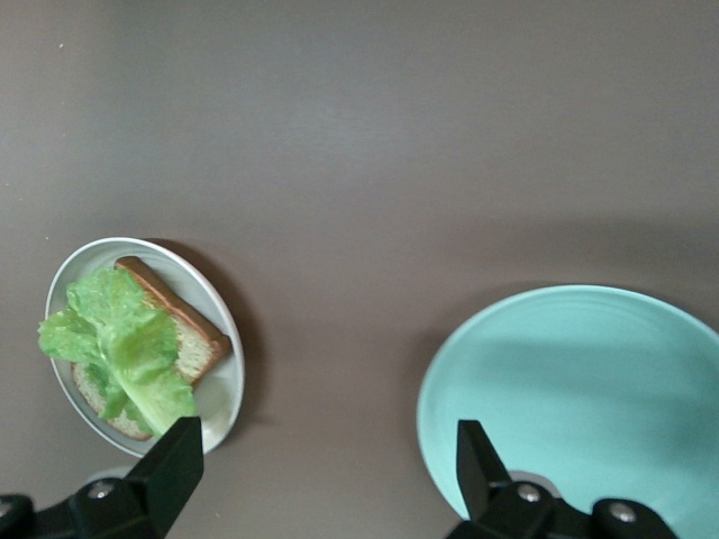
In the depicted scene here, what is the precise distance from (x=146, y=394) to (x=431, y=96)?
0.301 meters

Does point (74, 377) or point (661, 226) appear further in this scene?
point (74, 377)

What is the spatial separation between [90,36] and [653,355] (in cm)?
46.6

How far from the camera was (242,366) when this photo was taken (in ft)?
1.082

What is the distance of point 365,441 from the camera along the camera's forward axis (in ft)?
1.128

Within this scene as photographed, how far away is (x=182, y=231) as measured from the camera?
35.1 centimetres

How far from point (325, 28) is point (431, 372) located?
0.239 metres

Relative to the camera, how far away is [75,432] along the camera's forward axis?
43.9cm

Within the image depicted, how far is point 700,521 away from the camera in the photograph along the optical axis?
0.265 metres

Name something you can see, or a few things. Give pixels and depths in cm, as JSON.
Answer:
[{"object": "mint plate", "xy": [584, 383], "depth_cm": 28.1}]

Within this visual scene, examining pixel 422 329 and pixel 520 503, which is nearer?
pixel 520 503

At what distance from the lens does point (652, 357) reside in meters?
0.264

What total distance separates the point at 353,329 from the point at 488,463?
212mm

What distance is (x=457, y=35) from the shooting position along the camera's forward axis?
0.872 ft

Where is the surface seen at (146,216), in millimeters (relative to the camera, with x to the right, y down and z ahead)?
(-179, -46, 358)

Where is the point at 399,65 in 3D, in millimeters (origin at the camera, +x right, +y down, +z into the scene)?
(24, -133, 279)

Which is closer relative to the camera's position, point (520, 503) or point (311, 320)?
point (520, 503)

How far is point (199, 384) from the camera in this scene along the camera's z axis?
0.366m
